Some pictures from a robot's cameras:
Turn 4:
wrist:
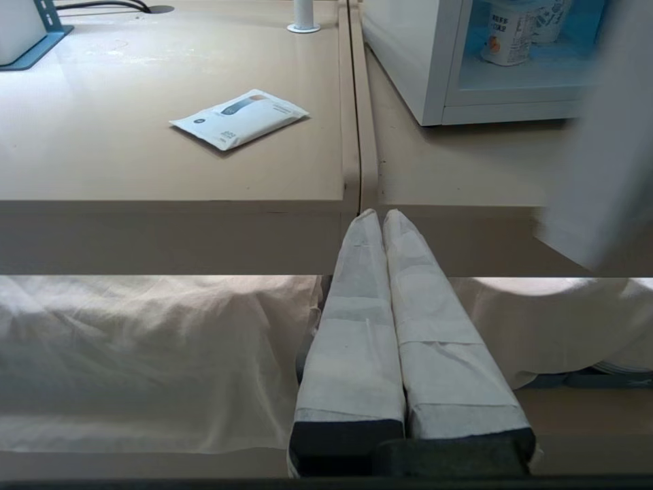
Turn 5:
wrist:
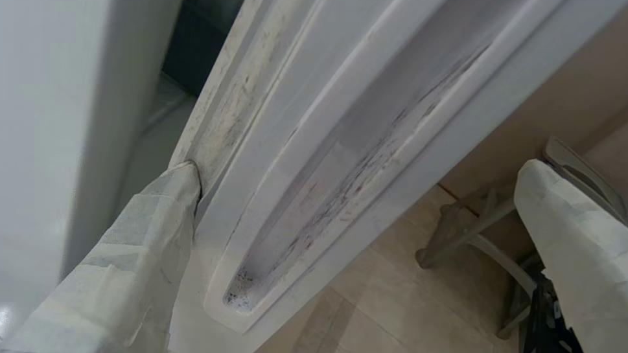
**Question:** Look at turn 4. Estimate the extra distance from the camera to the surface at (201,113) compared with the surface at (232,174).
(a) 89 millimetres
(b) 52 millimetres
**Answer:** (a) 89 millimetres

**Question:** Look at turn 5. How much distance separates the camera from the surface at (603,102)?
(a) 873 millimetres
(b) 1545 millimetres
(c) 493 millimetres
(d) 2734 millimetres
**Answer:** (b) 1545 millimetres

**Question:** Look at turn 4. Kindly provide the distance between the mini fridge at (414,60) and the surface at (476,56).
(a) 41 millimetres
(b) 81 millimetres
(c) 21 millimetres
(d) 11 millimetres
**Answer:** (b) 81 millimetres

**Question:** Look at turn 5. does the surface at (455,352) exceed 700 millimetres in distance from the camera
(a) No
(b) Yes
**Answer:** (b) Yes

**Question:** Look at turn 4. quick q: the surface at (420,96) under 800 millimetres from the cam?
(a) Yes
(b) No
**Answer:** (a) Yes

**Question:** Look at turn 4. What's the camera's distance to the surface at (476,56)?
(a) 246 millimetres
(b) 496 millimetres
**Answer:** (b) 496 millimetres

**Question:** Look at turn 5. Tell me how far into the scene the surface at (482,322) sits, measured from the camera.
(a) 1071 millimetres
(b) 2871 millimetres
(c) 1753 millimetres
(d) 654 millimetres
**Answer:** (c) 1753 millimetres

